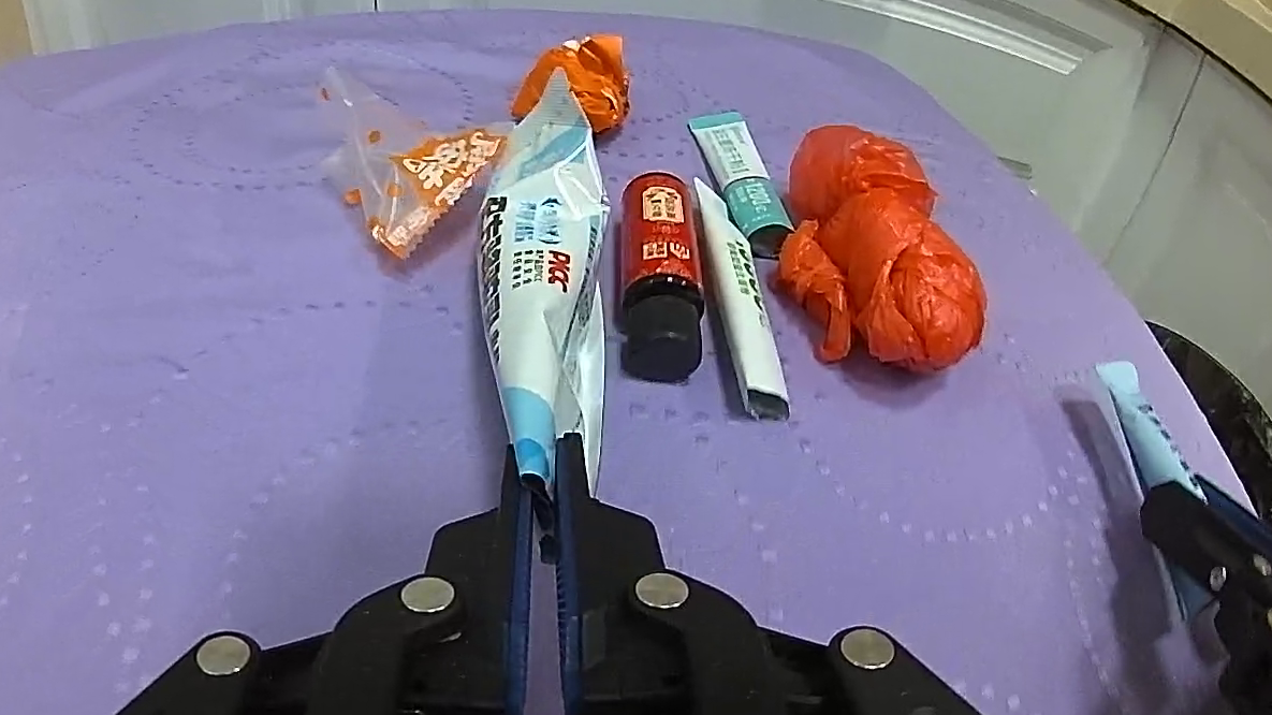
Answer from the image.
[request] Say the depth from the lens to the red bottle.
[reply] The red bottle sits about 0.180 m away.
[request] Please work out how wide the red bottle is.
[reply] About 0.023 m.
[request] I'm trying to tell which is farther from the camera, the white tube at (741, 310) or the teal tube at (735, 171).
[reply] The teal tube is the more distant one.
